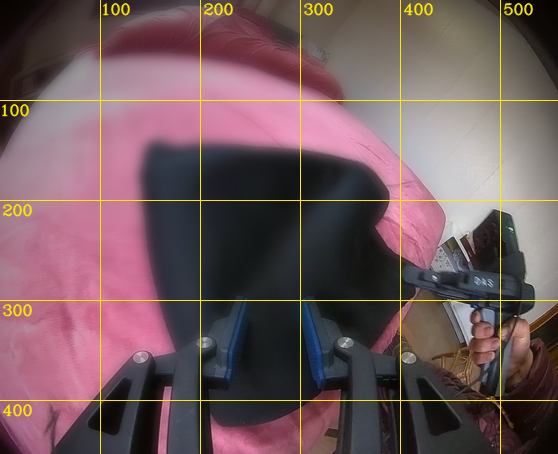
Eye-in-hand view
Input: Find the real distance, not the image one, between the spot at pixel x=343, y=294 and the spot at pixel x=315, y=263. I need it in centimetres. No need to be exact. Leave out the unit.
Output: 4
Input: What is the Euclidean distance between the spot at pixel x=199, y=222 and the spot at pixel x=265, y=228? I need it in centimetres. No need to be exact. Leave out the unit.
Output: 5
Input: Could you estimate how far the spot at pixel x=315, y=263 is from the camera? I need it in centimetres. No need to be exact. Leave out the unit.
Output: 15
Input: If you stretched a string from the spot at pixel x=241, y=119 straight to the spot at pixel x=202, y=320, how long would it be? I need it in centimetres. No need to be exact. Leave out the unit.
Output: 39
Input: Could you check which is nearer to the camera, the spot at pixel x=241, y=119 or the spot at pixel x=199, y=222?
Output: spot at pixel x=199, y=222
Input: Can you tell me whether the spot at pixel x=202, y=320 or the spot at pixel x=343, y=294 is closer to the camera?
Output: spot at pixel x=202, y=320
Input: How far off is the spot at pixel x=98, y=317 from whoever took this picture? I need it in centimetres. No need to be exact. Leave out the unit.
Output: 12
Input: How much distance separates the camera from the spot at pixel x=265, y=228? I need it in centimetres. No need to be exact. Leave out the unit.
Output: 15
